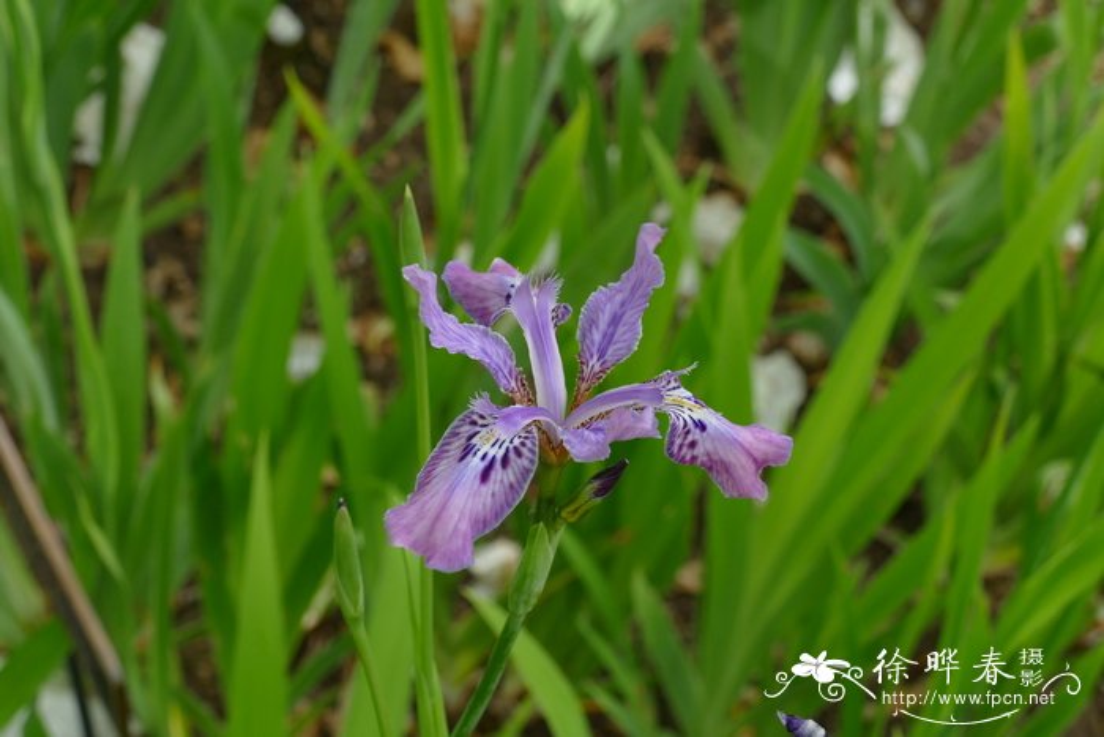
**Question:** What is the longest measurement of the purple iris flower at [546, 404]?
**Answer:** 8.4 centimeters.

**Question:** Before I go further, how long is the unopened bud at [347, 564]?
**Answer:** 2.5 centimeters.

